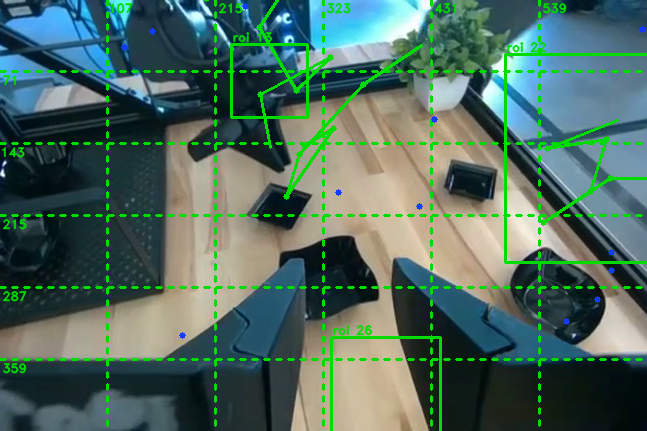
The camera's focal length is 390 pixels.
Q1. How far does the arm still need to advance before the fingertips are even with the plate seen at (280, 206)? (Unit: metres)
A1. around 0.371 metres

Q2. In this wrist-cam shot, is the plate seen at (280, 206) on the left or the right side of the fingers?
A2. left

